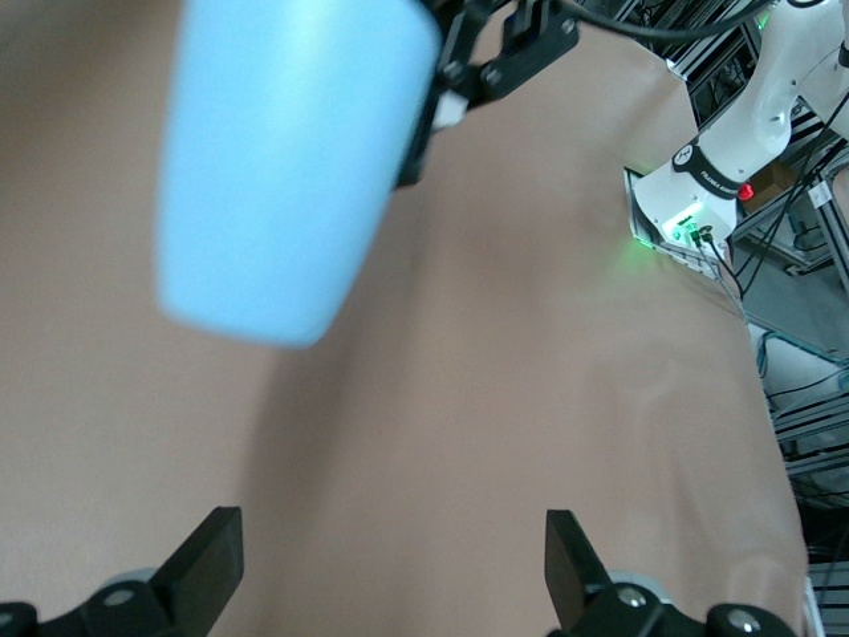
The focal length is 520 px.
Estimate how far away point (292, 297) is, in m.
0.264
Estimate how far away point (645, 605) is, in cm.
10.0
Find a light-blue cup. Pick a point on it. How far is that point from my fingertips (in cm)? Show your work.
Where the fingertips would meet: pixel (396, 518), depth ≈ 16.4 cm
Light-blue cup: pixel (299, 96), depth ≈ 22.4 cm
Ahead = object depth - fingertip depth = 22.4 - 16.4 = 6.0 cm
Right of the fingertips ≈ -4.6 cm
Down from the fingertips ≈ -16.2 cm
Straight-line distance = √(ahead² + right² + down²) = √(6.0² + (-4.6)² + (-16.2)²) = 17.9 cm
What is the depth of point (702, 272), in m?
0.971
